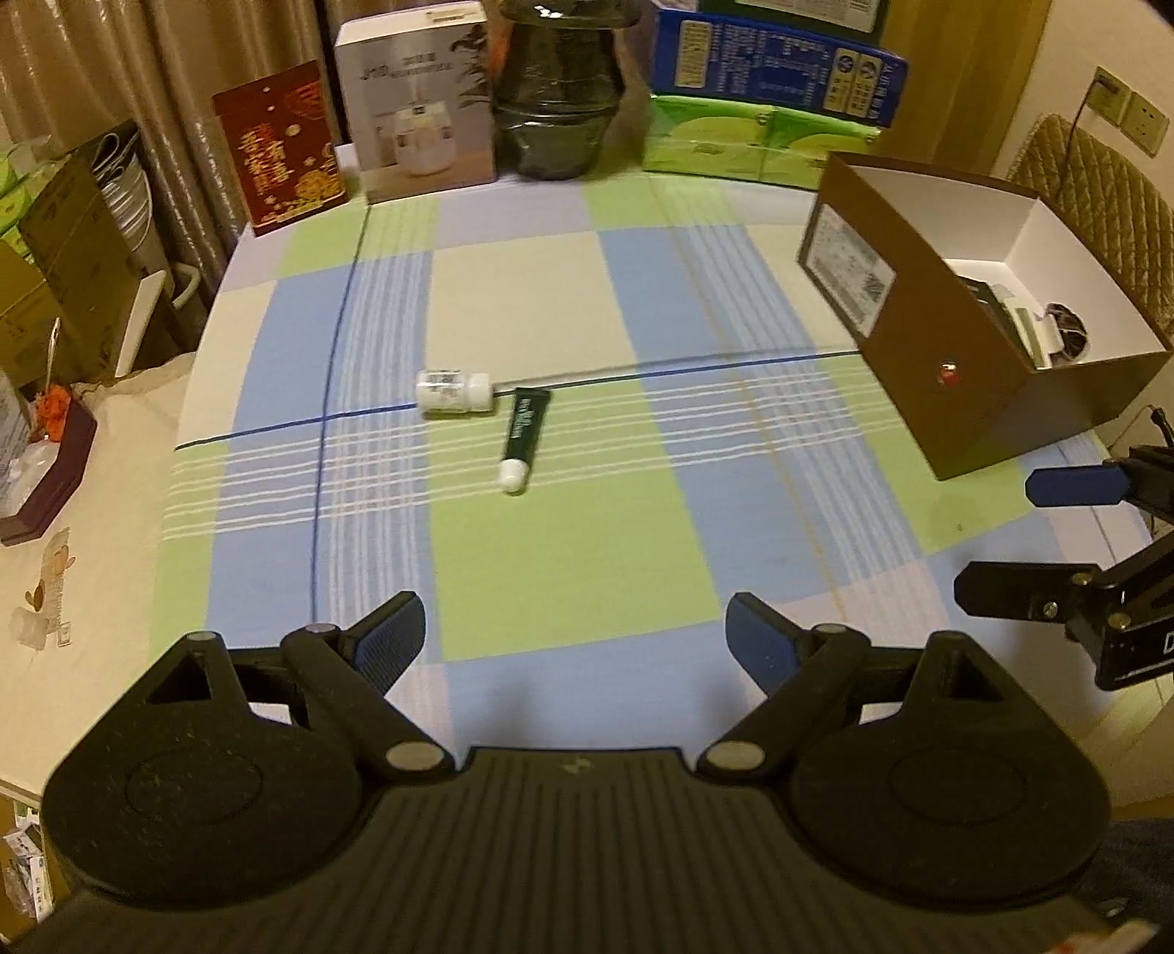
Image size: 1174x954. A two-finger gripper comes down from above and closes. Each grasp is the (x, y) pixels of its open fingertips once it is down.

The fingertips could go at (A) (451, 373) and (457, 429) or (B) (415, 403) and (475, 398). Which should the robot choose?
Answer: A

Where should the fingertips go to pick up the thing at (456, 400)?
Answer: [[400, 394], [517, 391]]

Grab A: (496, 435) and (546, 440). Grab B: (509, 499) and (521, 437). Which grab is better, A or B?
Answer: A

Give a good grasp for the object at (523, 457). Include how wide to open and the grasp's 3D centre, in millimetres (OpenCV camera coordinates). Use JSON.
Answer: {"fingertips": [[488, 445], [550, 453]], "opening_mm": 37, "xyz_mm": [-34, -10, 326]}

